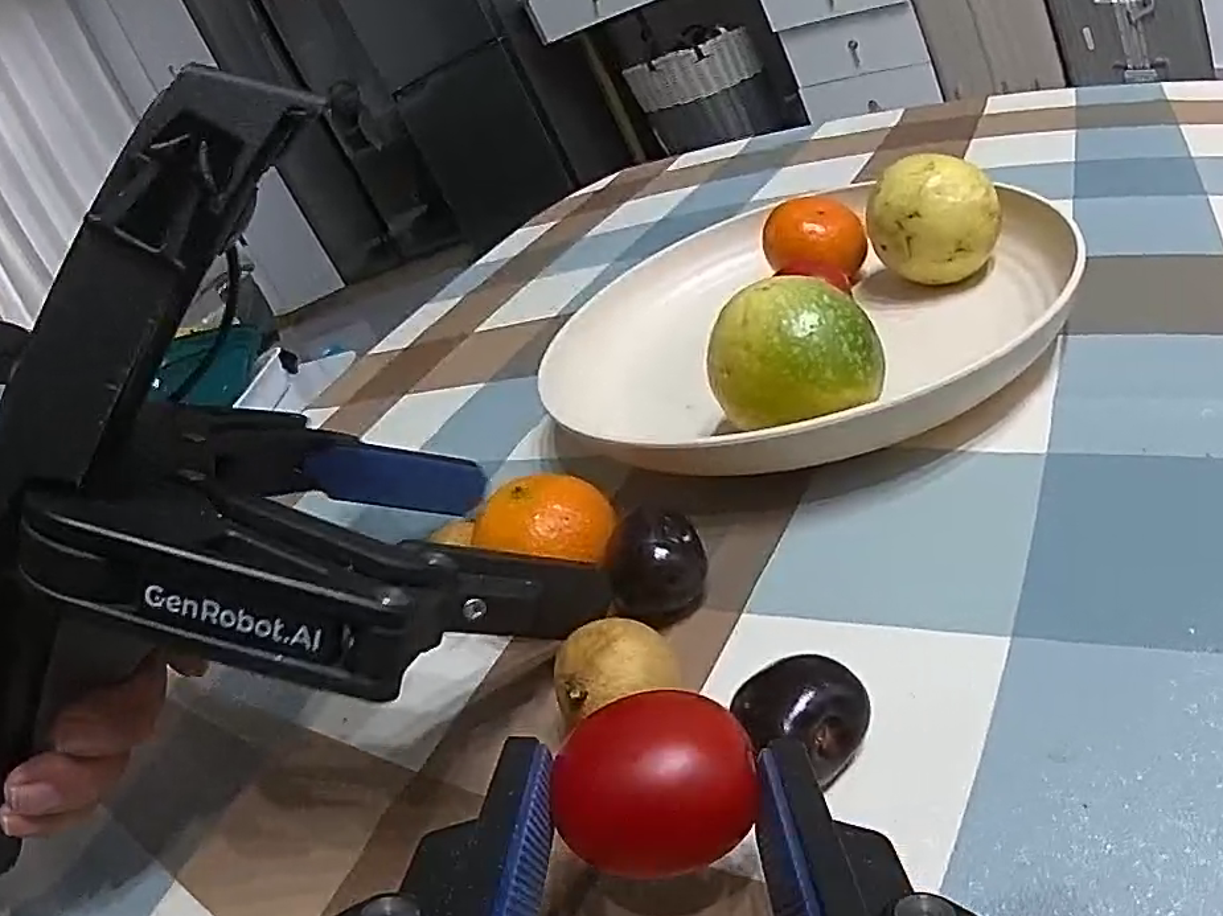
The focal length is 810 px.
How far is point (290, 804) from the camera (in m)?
0.218
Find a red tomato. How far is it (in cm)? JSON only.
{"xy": [653, 793], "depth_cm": 11.4}
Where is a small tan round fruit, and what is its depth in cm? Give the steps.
Pixel: (616, 656)
Edge pixels: (554, 684), (668, 644)
Span in the image = sqrt((668 - 554)^2 + (684 - 644)^2) = 121 px
Physical span: about 2.7 cm
Distance from the camera = focal length * physical span / span in the image = 810 * 2.7 / 121 = 18.1 cm
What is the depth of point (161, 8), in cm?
262.9
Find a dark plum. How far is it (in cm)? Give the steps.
Pixel: (808, 698)
Edge pixels: (750, 676), (862, 744)
Span in the image = sqrt((862 - 750)^2 + (744 - 676)^2) = 131 px
Physical span: about 2.6 cm
Distance from the camera = focal length * physical span / span in the image = 810 * 2.6 / 131 = 16.1 cm
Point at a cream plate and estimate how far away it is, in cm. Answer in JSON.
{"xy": [624, 376], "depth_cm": 32.0}
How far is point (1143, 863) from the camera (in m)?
0.118
